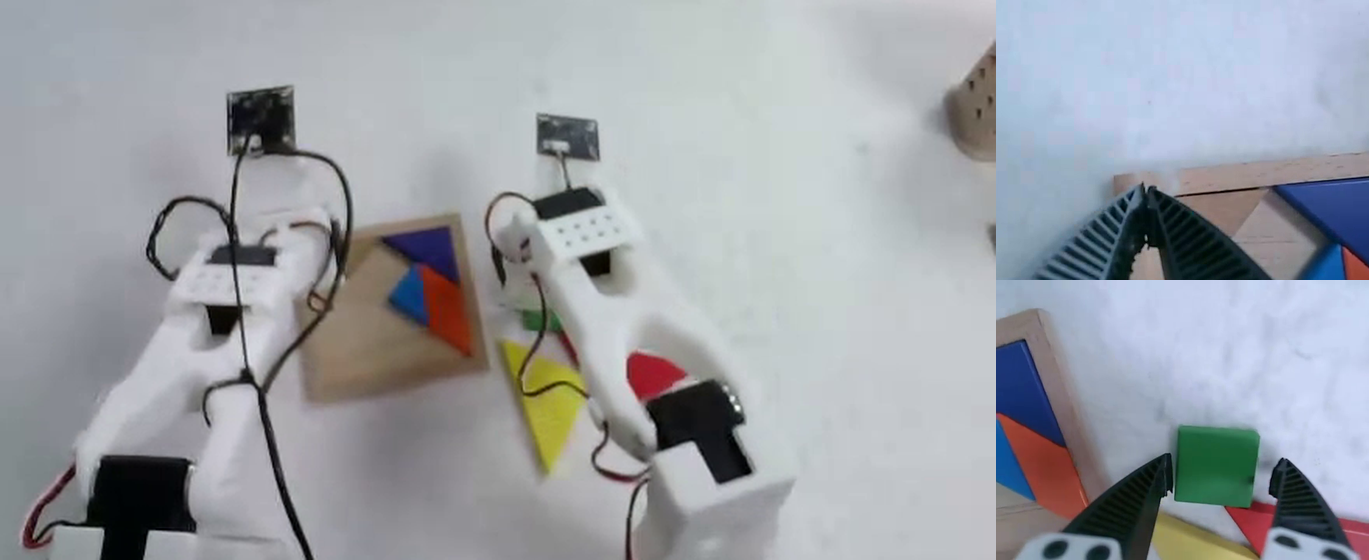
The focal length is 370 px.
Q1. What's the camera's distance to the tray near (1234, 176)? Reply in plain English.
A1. Close to 14.7 cm.

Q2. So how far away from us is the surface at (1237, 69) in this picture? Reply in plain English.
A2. 16.3 cm.

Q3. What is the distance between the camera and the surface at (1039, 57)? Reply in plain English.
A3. Looks like 15.2 cm.

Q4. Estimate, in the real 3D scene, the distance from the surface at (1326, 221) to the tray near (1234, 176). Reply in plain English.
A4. The distance is about 3.9 cm.

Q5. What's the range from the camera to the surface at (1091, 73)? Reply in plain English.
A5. Maybe 15.4 cm.

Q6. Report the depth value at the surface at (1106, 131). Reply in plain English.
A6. It's about 15.2 cm away.

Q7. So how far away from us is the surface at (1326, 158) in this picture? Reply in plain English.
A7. It's about 15.2 cm away.

